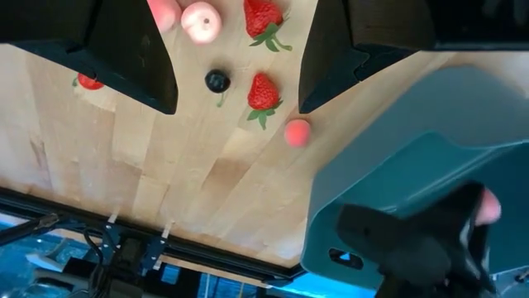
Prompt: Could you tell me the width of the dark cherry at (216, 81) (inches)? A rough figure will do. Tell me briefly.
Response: The dark cherry at (216, 81) has a width of 1 inch.

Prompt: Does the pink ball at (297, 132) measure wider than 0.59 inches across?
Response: yes

